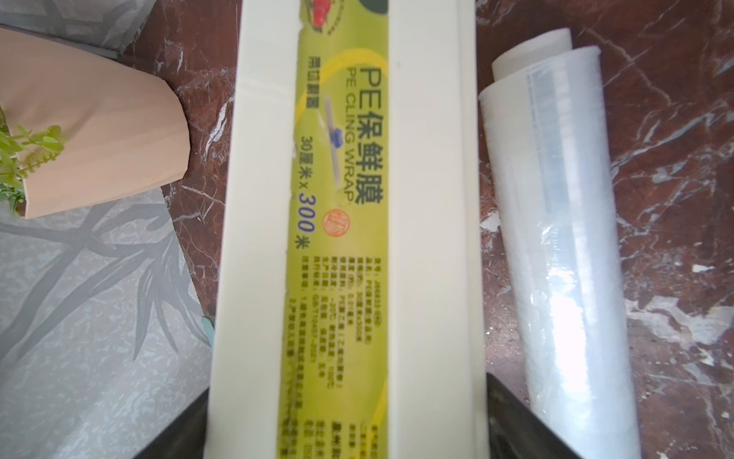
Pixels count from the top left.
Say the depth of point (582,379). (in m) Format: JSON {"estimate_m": 0.176}
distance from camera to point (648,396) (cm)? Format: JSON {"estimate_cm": 20.7}
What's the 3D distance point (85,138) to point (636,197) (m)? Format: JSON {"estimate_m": 0.508}
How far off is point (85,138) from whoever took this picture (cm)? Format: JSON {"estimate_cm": 28.1}
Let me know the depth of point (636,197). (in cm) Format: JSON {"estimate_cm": 18.5}
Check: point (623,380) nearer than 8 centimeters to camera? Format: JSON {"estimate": false}
